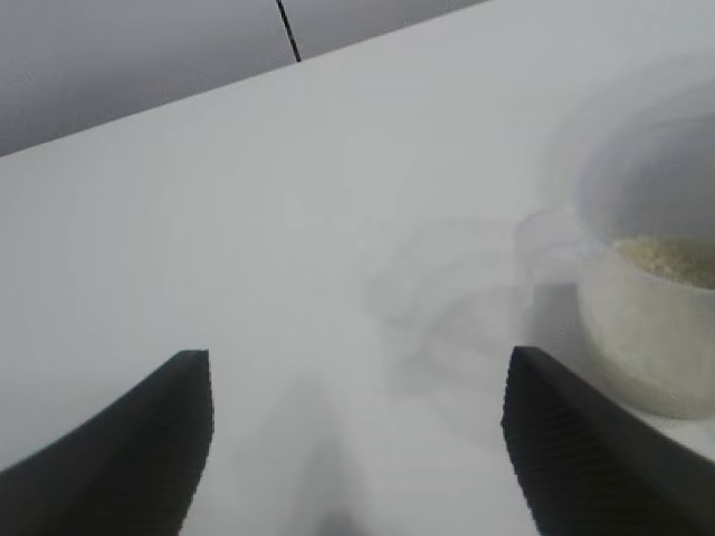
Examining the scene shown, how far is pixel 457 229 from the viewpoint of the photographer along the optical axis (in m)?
0.277

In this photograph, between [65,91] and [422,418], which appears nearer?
[422,418]

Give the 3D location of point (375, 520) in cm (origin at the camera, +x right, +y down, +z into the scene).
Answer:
(0.4, 8.9, 19.3)

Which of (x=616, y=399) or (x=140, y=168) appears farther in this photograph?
(x=140, y=168)

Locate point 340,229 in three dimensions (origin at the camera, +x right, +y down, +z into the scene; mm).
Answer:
(-13, -12, 297)

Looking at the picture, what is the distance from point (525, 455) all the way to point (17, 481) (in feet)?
0.278

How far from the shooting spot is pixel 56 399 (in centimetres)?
26.6

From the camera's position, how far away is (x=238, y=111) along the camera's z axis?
16.22 inches

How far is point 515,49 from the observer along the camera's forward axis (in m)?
0.380

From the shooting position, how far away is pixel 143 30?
45.3 centimetres

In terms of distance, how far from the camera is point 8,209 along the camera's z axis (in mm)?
396

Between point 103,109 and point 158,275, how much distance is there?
0.817 ft

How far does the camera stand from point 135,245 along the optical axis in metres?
0.331

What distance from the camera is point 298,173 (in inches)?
13.40

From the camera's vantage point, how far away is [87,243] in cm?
34.4

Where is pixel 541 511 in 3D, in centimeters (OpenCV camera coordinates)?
(3.2, 4.7, 10.6)

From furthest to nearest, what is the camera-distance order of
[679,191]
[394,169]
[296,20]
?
[296,20] → [394,169] → [679,191]

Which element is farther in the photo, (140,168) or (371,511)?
(140,168)

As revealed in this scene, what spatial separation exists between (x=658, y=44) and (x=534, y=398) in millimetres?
317

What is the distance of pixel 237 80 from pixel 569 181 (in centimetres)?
31.6

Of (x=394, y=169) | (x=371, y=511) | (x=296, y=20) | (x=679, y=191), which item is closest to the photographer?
(x=371, y=511)

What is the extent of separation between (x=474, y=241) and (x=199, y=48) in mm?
316

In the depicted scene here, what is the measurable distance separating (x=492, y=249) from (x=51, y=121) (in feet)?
1.328
